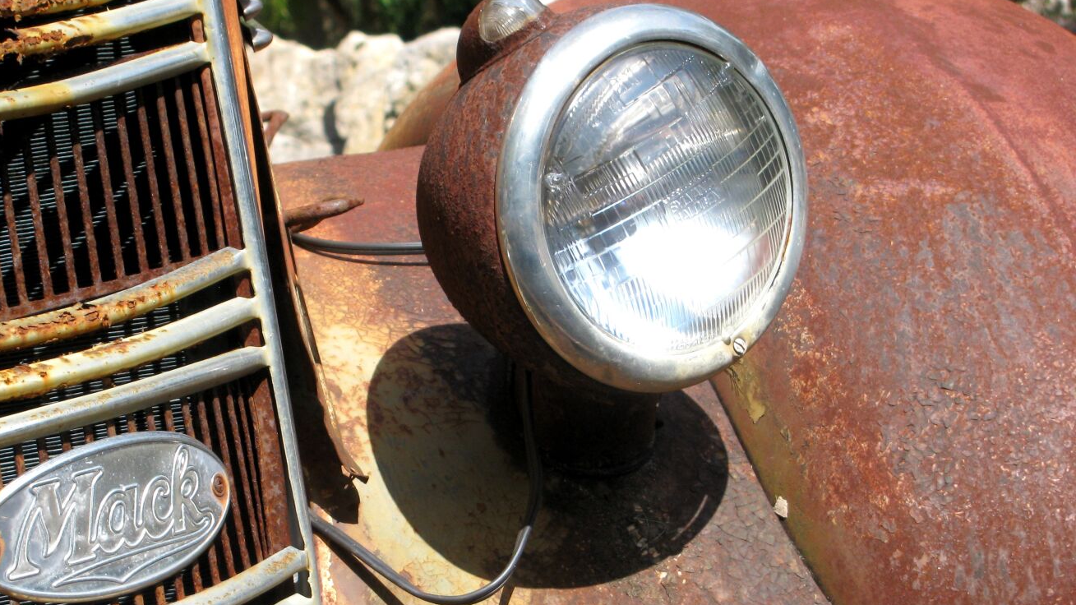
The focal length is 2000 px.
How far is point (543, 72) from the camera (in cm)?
109.7
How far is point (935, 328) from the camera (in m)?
1.30
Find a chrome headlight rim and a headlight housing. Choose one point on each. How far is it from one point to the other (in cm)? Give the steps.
Chrome headlight rim: at (528, 200), depth ≈ 108.7 cm
Headlight housing: at (620, 193), depth ≈ 110.7 cm
Difference across the image ≈ 5.2 cm
Depth difference = 110.7 - 108.7 = 2.0 cm
Straight-line distance = √(difference across the image² + depth difference²) = √(5.2² + 2.0²) = 5.6 cm
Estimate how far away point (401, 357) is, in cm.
136.2
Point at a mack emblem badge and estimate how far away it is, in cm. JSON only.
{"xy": [102, 519], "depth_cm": 102.2}
